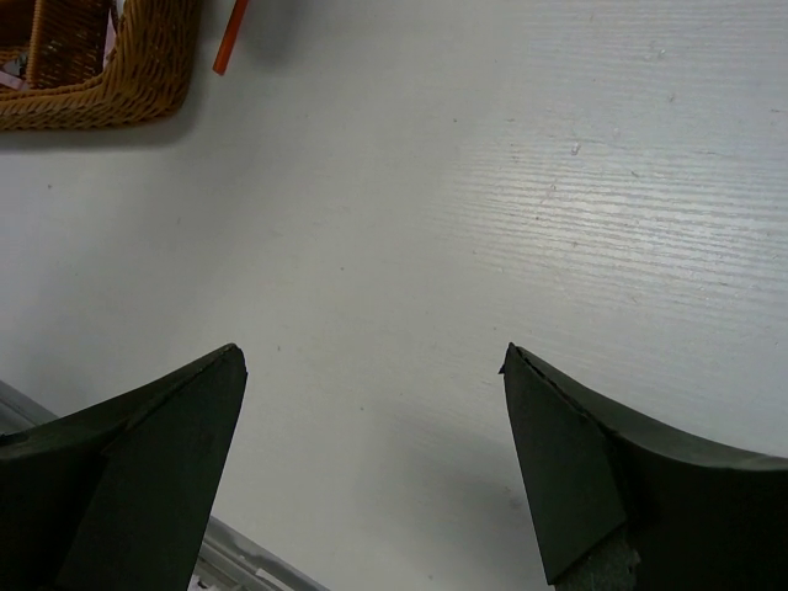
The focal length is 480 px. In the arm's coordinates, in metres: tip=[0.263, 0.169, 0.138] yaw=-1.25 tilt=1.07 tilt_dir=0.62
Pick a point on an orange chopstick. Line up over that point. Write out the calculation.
Orange chopstick: pixel (230, 33)
Where the gripper would land: (492, 356)
Offset right in the picture ≈ -0.197 m
Offset up in the picture ≈ 0.241 m
Picture right, in the arm's axes = (cos(yaw), sin(yaw)) = (cos(-1.25), sin(-1.25)) = (0.315, -0.949)
Picture up, in the arm's axes = (-sin(yaw), cos(yaw)) = (0.949, 0.315)
Move = offset right * picture right + offset up * picture up = -0.197 * (0.315, -0.949) + 0.241 * (0.949, 0.315) = (0.167, 0.263) m
Target = tip + move = (0.263, 0.169) + (0.167, 0.263) = (0.430, 0.432) m
Length of the move = sqrt(0.167^2 + 0.263^2) = 0.312 m
Already lined up (within 0.02 m)? 0.312 >= 0.02, so no
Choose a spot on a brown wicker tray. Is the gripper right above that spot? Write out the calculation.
Brown wicker tray: pixel (140, 86)
Where the gripper would land: (492, 356)
Offset right in the picture ≈ -0.249 m
Offset up in the picture ≈ 0.195 m
Picture right, in the arm's axes = (cos(yaw), sin(yaw)) = (cos(-1.25), sin(-1.25)) = (0.315, -0.949)
Picture up, in the arm's axes = (-sin(yaw), cos(yaw)) = (0.949, 0.315)
Move = offset right * picture right + offset up * picture up = -0.249 * (0.315, -0.949) + 0.195 * (0.949, 0.315) = (0.107, 0.298) m
Target = tip + move = (0.263, 0.169) + (0.107, 0.298) = (0.370, 0.467) m
Length of the move = sqrt(0.107^2 + 0.298^2) = 0.317 m
Lined up (within 0.02 m)? 0.317 >= 0.02, so no
